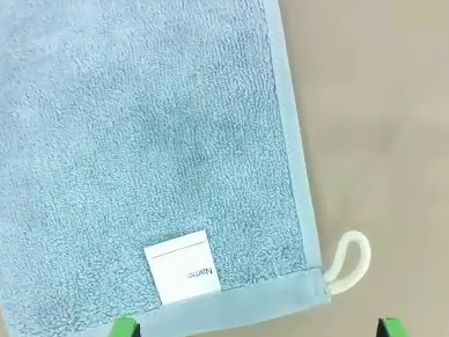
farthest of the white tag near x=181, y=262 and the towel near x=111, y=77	The white tag
